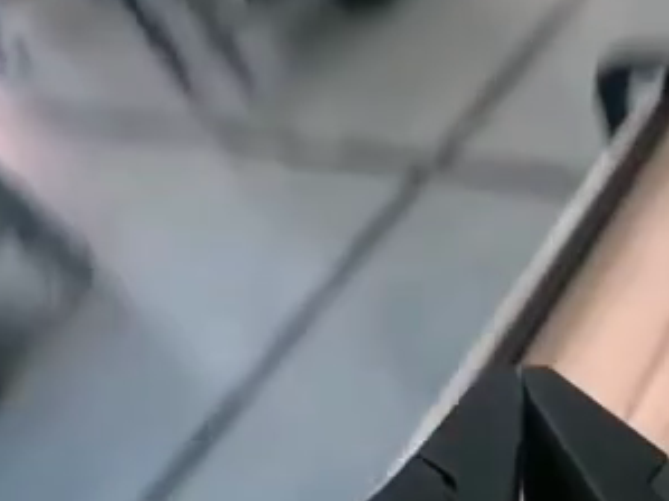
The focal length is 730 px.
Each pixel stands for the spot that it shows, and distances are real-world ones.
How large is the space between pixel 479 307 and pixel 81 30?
3767 millimetres

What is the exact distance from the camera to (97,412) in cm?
245.2

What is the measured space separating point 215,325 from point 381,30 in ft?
6.213

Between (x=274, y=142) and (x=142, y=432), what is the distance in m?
1.479

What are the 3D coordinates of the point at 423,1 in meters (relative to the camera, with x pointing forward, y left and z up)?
(3.651, -0.458, 1.250)

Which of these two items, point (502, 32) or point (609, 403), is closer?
point (609, 403)

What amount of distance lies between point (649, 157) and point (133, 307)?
2.436m

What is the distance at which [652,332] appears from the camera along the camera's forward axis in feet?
1.604

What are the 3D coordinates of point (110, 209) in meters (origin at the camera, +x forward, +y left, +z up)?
(3.541, 0.994, 0.185)

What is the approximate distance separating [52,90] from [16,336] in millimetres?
2313

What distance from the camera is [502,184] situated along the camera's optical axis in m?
2.269

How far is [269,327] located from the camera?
231.6 centimetres

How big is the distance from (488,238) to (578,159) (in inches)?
15.46

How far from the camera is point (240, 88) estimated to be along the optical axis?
149.66 inches

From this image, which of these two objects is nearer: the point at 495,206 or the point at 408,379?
the point at 408,379

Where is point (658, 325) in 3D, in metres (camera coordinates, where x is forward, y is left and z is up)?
(0.490, -0.233, -0.054)

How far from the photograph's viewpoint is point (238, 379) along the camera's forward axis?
2.206 metres

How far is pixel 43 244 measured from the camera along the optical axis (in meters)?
2.907

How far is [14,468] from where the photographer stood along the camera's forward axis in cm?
245.1

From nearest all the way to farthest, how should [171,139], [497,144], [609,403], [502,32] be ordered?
[609,403]
[497,144]
[502,32]
[171,139]

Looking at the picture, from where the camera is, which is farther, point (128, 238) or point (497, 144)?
point (128, 238)

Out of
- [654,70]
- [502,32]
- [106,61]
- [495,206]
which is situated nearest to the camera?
[654,70]

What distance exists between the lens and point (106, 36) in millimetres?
4921
